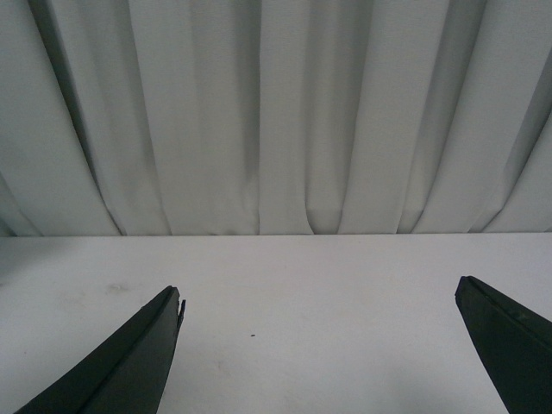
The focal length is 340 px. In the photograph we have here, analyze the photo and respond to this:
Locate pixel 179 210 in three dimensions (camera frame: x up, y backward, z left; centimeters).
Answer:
(0.1, -53.1, 14.9)

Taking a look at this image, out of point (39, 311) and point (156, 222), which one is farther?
point (156, 222)

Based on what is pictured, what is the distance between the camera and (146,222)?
0.552 metres

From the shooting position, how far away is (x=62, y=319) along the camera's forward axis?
1.406 feet

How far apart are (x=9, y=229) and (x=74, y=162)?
215 mm

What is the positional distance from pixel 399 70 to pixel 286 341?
0.338 m

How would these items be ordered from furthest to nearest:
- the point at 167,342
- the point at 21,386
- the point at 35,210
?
1. the point at 35,210
2. the point at 21,386
3. the point at 167,342

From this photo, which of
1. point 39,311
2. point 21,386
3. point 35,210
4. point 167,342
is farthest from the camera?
point 35,210

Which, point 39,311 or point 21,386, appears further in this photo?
point 39,311

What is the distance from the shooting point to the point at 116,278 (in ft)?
1.613

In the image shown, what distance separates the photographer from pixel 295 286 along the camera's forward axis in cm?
47.7

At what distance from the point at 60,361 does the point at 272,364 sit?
0.235m

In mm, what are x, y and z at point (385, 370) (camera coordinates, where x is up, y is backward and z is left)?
(-171, -366, -117)

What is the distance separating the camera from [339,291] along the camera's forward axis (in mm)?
467

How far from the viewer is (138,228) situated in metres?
0.560

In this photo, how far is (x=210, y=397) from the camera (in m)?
0.341

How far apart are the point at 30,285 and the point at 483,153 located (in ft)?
2.133

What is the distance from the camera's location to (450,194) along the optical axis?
51.0cm

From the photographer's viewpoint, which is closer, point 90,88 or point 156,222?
point 90,88

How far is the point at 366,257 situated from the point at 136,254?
14.05 inches

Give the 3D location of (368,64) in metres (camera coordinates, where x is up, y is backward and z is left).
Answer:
(0.168, -0.390, -0.106)

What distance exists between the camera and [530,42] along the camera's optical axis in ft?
1.222

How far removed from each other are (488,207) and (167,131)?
49.3 centimetres
